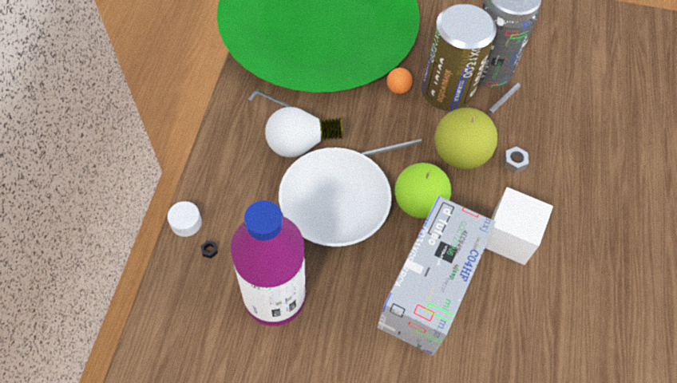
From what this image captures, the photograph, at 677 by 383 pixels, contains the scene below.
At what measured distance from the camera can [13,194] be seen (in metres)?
1.008

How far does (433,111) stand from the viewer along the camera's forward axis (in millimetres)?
797

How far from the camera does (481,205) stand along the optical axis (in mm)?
735

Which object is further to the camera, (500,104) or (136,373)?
(500,104)

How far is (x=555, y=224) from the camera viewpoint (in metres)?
0.726

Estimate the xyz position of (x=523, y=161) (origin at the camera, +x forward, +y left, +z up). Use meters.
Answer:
(0.749, -0.216, 0.035)

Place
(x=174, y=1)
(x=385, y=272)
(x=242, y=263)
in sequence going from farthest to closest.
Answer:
(x=174, y=1), (x=385, y=272), (x=242, y=263)

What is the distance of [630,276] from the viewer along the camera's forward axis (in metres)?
0.698

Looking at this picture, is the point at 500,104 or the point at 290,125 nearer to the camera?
the point at 290,125

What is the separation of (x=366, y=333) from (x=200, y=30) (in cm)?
145.7

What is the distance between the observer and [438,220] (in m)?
0.641

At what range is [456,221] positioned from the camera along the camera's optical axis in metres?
0.641

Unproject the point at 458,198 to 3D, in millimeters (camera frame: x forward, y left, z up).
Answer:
(738, -138, -8)

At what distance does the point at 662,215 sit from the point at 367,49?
407 millimetres

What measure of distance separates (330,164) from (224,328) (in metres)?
0.217

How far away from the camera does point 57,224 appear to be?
1166 mm

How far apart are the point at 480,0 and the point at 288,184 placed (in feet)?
1.327

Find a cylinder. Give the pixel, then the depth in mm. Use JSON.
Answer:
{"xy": [184, 219], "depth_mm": 690}
